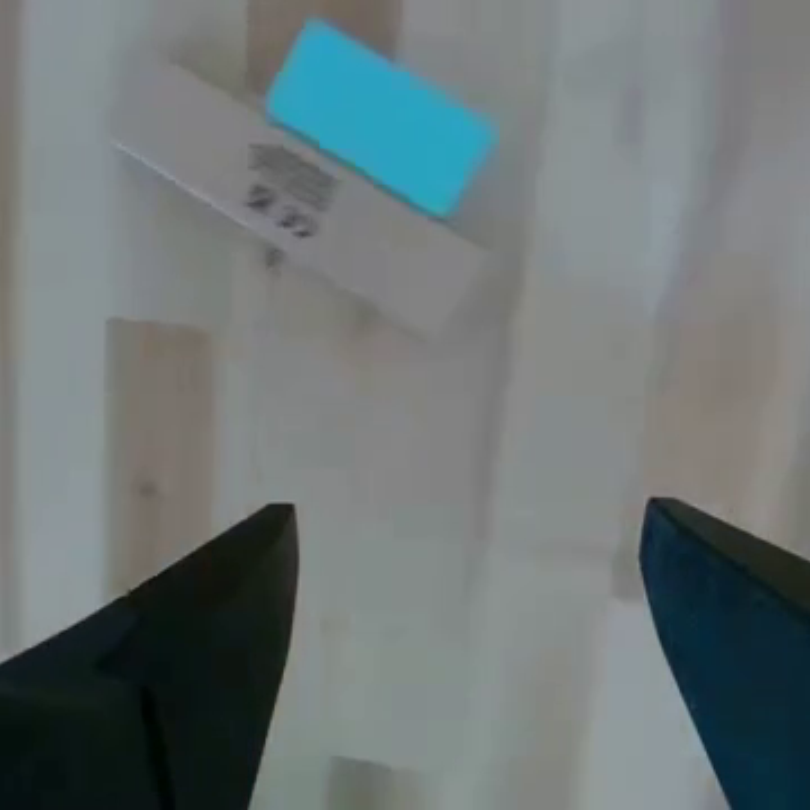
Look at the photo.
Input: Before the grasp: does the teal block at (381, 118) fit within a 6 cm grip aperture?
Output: Yes.
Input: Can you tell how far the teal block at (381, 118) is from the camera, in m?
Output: 0.204 m.
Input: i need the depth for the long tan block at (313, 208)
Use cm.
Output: 21.2 cm.
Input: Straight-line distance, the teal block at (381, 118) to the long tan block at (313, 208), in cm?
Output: 3.1 cm.
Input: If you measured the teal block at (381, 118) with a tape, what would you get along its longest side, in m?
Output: 0.062 m.
